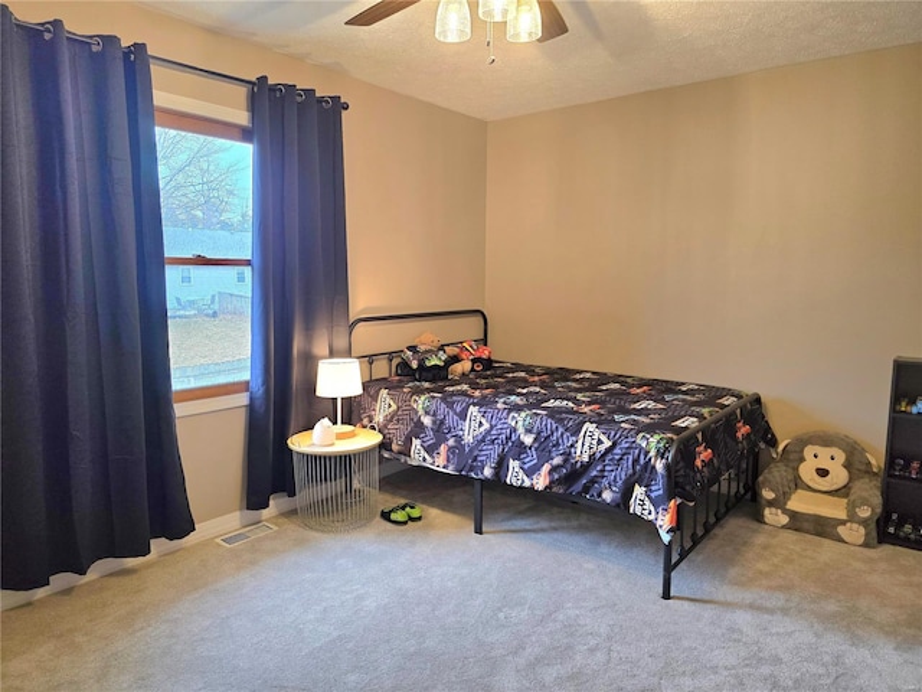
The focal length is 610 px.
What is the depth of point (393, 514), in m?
3.395
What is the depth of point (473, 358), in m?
4.352
